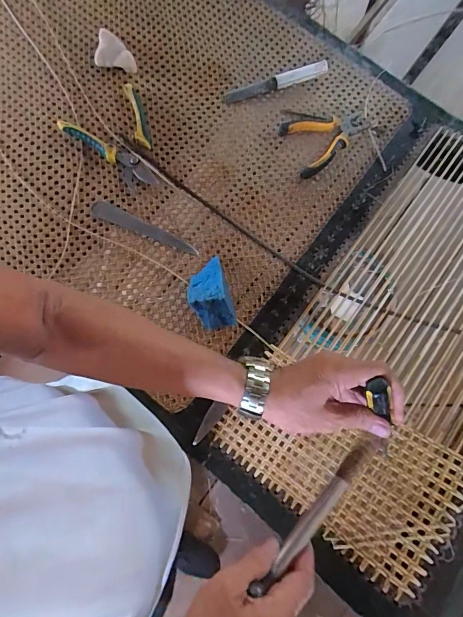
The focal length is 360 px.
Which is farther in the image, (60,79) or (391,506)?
(60,79)

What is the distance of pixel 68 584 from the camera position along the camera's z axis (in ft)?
0.755

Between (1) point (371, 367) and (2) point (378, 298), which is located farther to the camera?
(2) point (378, 298)

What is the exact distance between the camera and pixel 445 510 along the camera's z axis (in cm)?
39.5

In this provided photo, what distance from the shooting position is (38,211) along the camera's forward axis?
581 millimetres

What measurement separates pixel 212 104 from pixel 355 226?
33.0cm

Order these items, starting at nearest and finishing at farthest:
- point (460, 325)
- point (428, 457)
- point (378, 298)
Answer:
point (428, 457) < point (460, 325) < point (378, 298)

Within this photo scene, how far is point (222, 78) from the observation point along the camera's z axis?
65.3cm

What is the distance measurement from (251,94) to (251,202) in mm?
209

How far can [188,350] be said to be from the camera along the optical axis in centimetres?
36.3

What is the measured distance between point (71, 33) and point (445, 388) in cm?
85.4

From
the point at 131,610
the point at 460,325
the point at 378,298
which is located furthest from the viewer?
the point at 378,298

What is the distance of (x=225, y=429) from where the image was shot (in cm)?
52.4

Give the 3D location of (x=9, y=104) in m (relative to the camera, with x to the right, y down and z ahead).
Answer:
(-0.373, -0.343, 0.614)

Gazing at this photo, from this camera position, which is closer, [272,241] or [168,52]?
[272,241]

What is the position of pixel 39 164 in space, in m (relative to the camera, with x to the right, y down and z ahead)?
(-0.315, -0.237, 0.599)

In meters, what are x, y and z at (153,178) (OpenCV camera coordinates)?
(-0.128, -0.214, 0.595)

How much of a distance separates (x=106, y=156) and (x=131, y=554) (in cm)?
55.7

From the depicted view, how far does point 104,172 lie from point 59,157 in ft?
0.262

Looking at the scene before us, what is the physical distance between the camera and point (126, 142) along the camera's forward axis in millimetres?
606

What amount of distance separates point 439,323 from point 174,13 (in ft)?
2.377

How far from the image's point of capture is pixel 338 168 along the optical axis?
630 millimetres

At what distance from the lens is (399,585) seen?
14.81 inches
